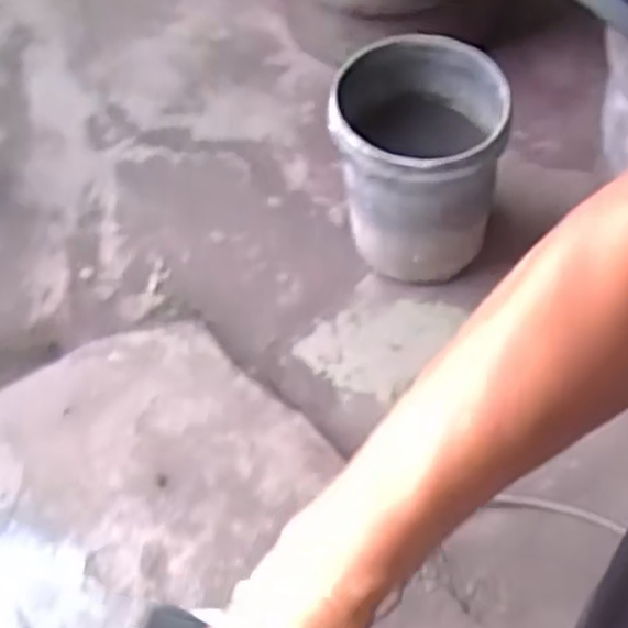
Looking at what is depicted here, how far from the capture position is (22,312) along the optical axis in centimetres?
175.5

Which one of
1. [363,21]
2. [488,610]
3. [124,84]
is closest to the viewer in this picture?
[488,610]

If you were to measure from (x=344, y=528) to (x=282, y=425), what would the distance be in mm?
1137

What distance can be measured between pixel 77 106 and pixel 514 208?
1.019 meters

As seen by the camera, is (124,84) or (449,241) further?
(124,84)

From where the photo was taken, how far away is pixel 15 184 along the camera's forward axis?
1.865 meters

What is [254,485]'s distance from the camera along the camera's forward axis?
1435mm

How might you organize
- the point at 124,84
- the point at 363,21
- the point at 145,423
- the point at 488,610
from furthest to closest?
the point at 124,84
the point at 363,21
the point at 145,423
the point at 488,610

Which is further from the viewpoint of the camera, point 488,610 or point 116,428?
point 116,428

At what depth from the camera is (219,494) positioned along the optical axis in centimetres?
144.2

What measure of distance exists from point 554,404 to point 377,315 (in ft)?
4.232

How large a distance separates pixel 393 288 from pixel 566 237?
127.7cm

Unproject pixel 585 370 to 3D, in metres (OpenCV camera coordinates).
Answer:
(0.116, 0.024, 0.360)

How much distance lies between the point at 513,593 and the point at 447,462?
3.543 ft

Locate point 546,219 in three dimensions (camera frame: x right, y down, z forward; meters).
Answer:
(0.460, -0.188, 1.700)

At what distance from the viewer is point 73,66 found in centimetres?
207.1

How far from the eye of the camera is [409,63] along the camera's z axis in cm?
155.7

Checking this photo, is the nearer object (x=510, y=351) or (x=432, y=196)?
(x=510, y=351)

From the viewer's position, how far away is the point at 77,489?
1.482m

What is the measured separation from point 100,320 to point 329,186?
51.7cm

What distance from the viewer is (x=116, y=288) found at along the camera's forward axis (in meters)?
1.758

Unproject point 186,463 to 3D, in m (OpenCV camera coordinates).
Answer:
(-0.203, 0.247, 1.473)

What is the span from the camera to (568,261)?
356 mm
